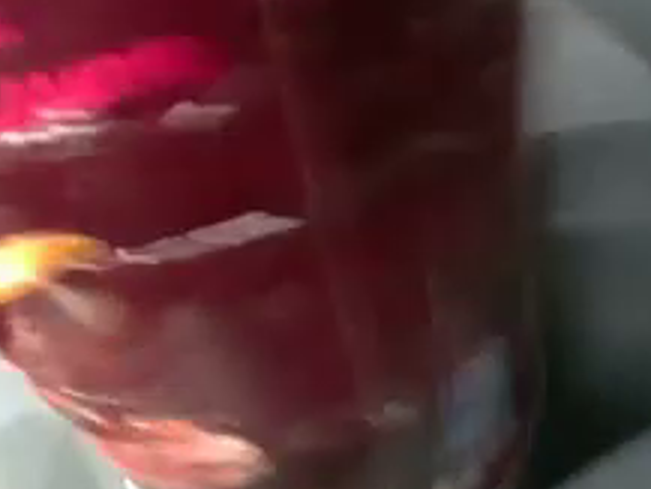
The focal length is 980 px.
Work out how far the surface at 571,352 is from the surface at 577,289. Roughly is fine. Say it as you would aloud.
twelve millimetres
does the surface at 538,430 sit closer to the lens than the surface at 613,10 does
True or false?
true
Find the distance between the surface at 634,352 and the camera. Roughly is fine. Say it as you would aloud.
one hundred sixty-four millimetres
